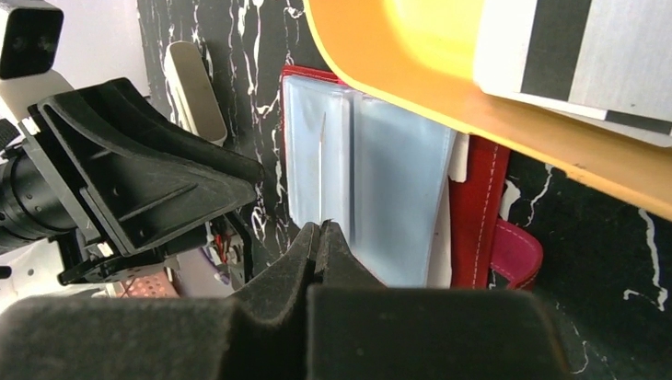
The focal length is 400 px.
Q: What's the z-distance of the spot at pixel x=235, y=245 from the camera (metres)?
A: 0.424 m
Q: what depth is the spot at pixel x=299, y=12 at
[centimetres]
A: 22.3 cm
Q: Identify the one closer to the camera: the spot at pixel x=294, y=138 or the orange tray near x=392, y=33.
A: The orange tray near x=392, y=33
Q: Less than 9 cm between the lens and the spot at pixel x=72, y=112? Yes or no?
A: No
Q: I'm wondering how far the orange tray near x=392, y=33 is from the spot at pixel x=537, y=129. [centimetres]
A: 7.9 cm
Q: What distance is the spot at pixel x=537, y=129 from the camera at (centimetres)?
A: 9.6 cm
